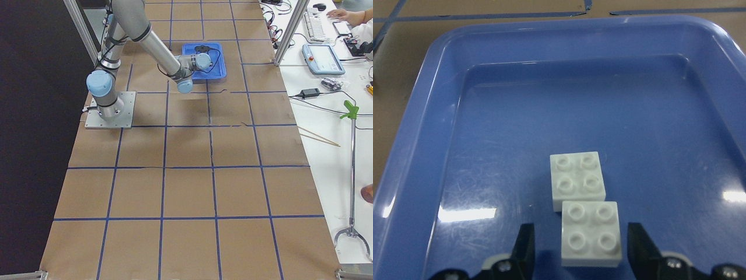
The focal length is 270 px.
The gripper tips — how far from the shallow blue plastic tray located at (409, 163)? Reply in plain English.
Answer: Around 115 mm, I'd say.
